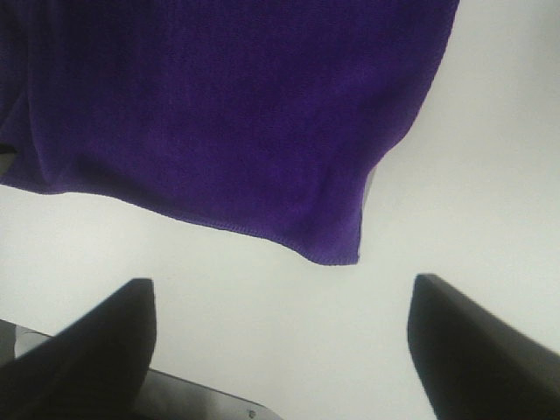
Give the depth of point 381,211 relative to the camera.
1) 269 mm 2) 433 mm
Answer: 1
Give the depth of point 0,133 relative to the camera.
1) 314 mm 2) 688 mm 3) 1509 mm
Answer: 1
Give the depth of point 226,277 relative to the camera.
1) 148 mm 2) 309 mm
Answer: 2
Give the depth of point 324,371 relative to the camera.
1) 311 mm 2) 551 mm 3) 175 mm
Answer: 1
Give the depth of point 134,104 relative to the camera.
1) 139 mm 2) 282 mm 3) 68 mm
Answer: 2
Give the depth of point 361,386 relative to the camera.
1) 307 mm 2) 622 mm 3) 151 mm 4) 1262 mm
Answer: 1
